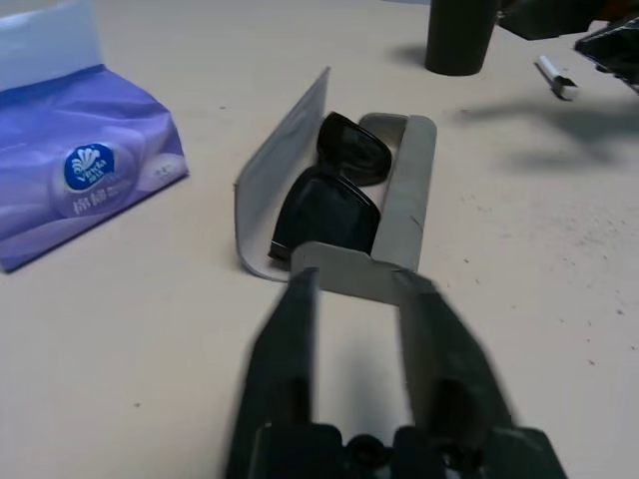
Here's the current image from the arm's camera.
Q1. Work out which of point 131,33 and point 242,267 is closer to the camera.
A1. point 242,267

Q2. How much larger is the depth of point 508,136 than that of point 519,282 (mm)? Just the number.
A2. 114

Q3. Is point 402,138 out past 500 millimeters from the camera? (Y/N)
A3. N

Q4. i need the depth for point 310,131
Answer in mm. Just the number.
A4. 250

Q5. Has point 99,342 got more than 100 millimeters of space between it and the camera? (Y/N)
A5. Y

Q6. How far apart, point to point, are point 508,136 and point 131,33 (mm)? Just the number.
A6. 549

